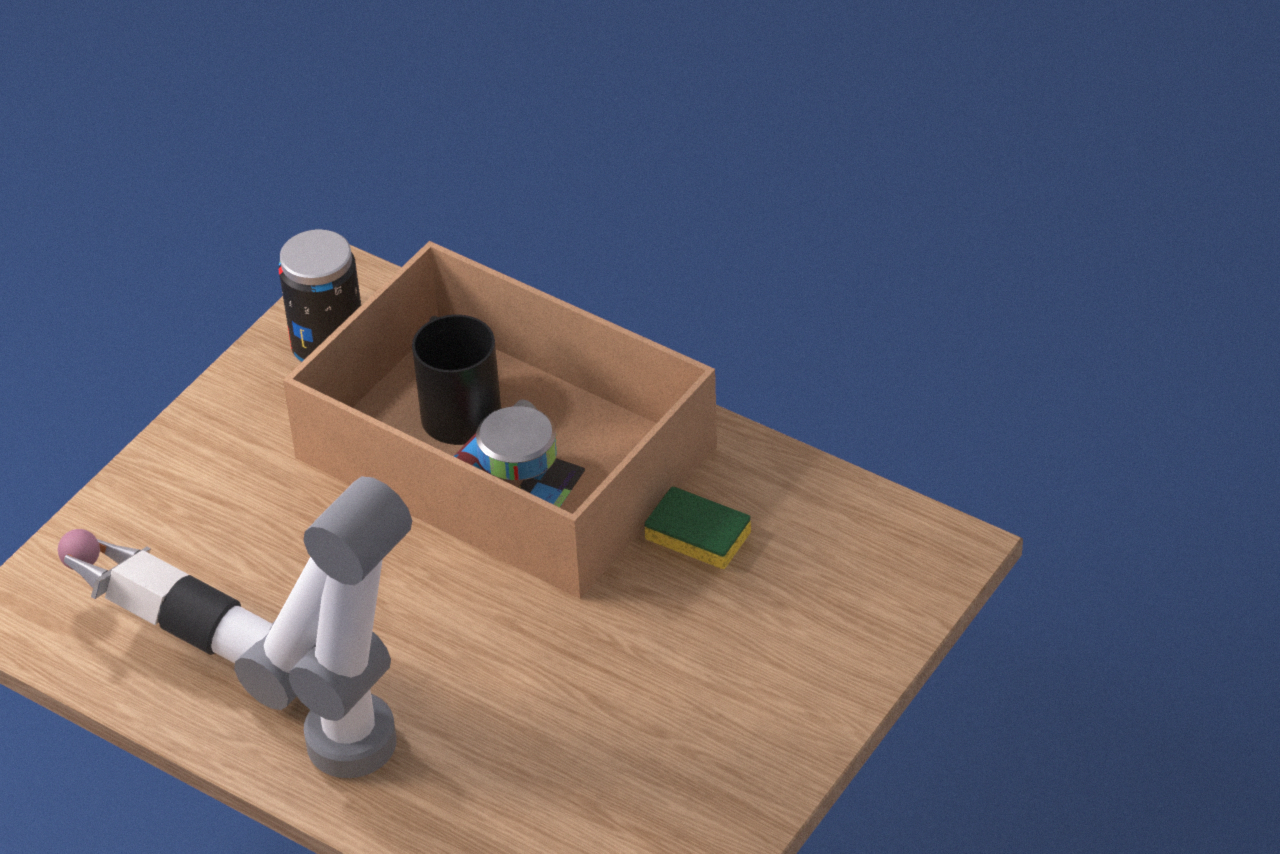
Operator: Please verify whether the lens is less than 600 cm from the jar @ (317, 287).
Robot: yes
Operator: Please verify whether the lens is less than 190 cm from the sponge @ (697, 527).
Robot: no
Operator: Please verify whether the lens is less than 600 cm from the mug @ (455, 376).
Robot: yes
Operator: Please verify whether the lens is less than 790 cm from the ball @ (79, 546).
Robot: yes
